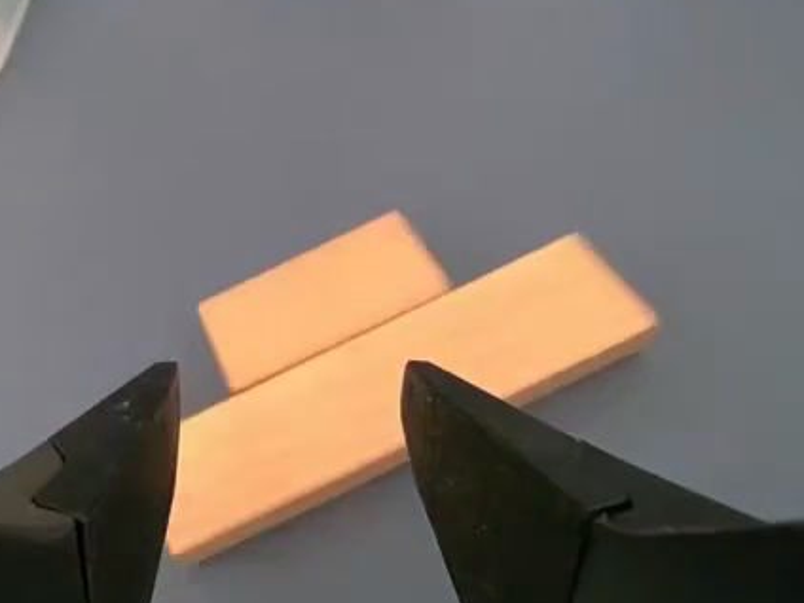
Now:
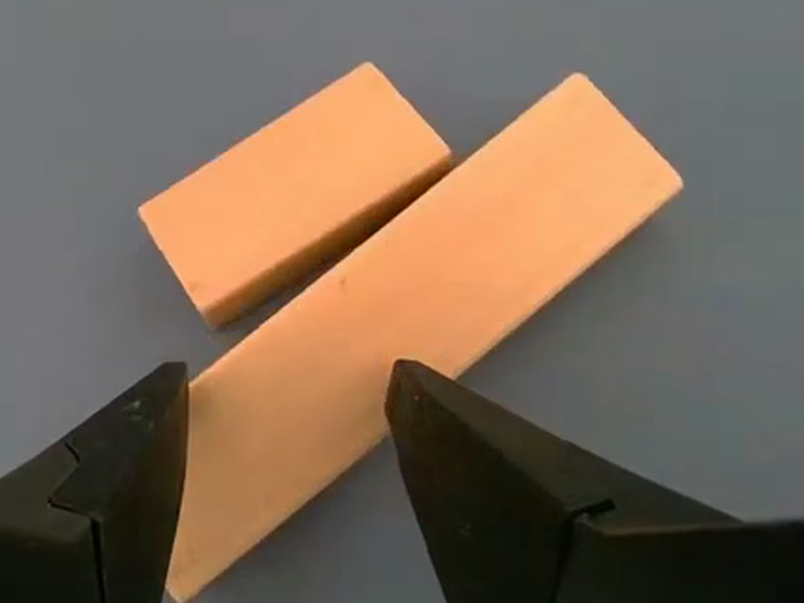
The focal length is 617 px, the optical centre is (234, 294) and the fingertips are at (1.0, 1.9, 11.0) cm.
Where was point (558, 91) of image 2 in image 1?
[555, 244]
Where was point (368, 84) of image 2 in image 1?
[392, 226]
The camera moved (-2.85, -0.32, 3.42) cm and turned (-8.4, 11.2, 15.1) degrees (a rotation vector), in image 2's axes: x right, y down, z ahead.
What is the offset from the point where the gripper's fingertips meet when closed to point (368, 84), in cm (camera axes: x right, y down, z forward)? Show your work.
Match in image 1: (392, 226)
Lens distortion: small
Corrected for the turn = (392, 226) rotated by (8.4, -11.2, -15.1) degrees = (237, 113)
Disparity in x = 237 - 368 = -131 px
Pixels from centre = 237 - 234 = 3 px
Depth = (focal length · move right - pixels from centre · move ahead) / disparity = (617 · (-2.85) - 3 · 3.42) / (-131) = (-1758.45 - 10.26) / (-131) = -1768.71 / (-131) = 13.5 cm
Right of the camera = (x - centre x) · depth / focal length = (368 - 234) · 13.5 / 617 = 2.9 cm
Down from the camera = (y - centre y) · depth / focal length = (84 - 294) · 13.5 / 617 = -4.6 cm
Offset = (right, down, depth) - fingertips = (2.9, -4.6, 13.5) - (1.0, 1.9, 11.0) = (1.9, -6.5, 2.5) cm
Would closing now pinch that exact spot? no
